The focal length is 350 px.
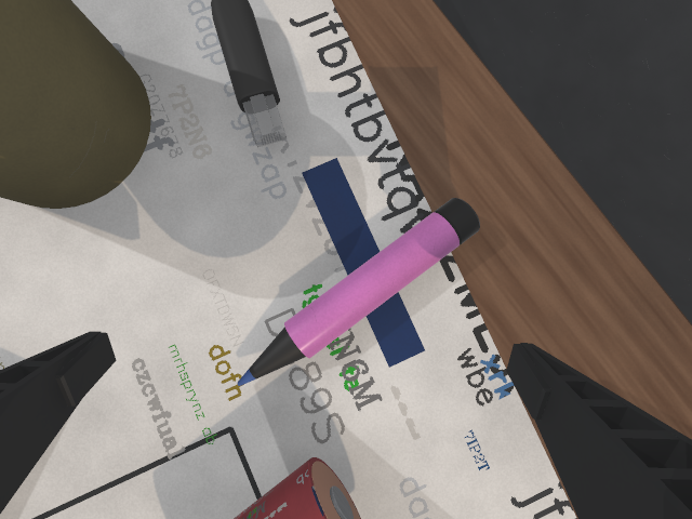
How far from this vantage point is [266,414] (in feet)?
0.425

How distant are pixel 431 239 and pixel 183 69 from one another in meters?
0.118

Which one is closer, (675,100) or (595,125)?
(675,100)

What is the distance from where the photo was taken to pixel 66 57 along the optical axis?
0.095 metres

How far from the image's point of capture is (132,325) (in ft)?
0.430

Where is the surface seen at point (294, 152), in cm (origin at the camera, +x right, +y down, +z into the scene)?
(-2.0, -4.2, 13.8)

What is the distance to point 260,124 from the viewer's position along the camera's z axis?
126 mm

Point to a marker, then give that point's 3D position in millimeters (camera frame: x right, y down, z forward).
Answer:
[368,287], at (7, 9, 119)

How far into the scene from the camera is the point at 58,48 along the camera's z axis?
92 millimetres

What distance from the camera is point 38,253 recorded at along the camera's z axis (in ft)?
0.435

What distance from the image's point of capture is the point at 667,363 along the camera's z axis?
0.135 metres

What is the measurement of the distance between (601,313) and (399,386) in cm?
8.3

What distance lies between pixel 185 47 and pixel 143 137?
41 millimetres

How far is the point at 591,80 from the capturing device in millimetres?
311

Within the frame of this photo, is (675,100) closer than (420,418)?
No

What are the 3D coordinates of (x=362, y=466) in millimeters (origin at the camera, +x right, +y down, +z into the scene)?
(6, 76, 129)

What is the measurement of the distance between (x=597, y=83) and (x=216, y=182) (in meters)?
0.343

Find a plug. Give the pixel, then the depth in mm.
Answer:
(249, 68), 126 mm

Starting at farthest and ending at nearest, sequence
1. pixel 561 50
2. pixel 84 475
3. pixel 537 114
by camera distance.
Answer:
pixel 537 114
pixel 561 50
pixel 84 475
